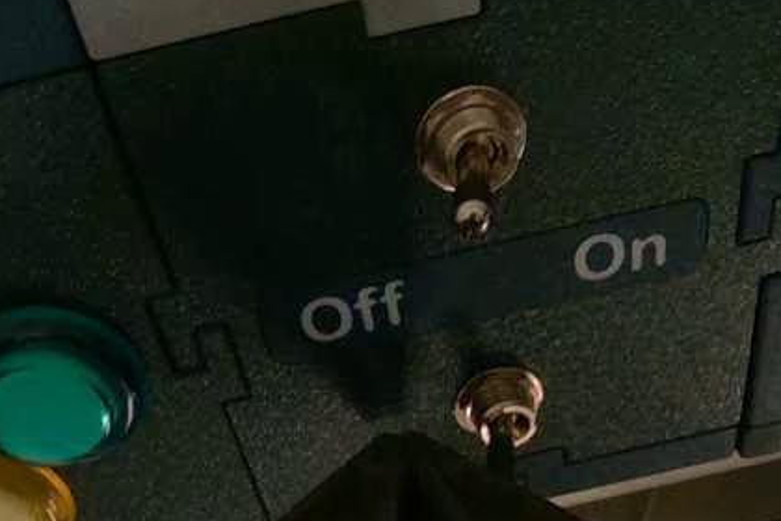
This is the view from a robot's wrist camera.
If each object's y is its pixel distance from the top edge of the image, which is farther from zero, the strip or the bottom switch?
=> the bottom switch
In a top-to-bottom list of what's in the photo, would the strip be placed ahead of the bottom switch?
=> yes
